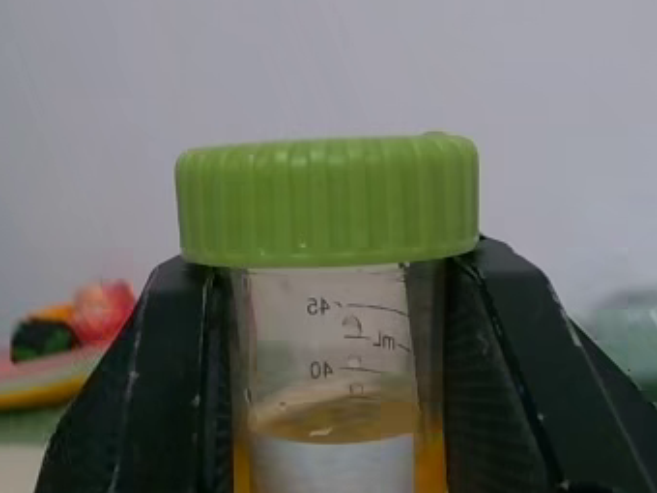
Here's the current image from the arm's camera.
Question: I want to know how far the surface at x=114, y=376 is from the camera.
[1] 110 millimetres [2] 67 millimetres
Answer: 2

Question: The surface at x=45, y=101 and the surface at x=429, y=144: which one is nearer to the camera?
[1] the surface at x=429, y=144 [2] the surface at x=45, y=101
Answer: 1

Question: Could you estimate how far the surface at x=449, y=188 is from the camera?
[1] 133 millimetres [2] 76 millimetres
Answer: 2

Question: Given 41 millimetres, is the surface at x=312, y=323 nearer the camera than that?
[1] No [2] Yes
Answer: 1

Question: Taking depth into account, what's the distance between the surface at x=458, y=306 and the surface at x=45, y=101?
[1] 354 millimetres [2] 515 millimetres [3] 751 millimetres [4] 243 millimetres
Answer: 3

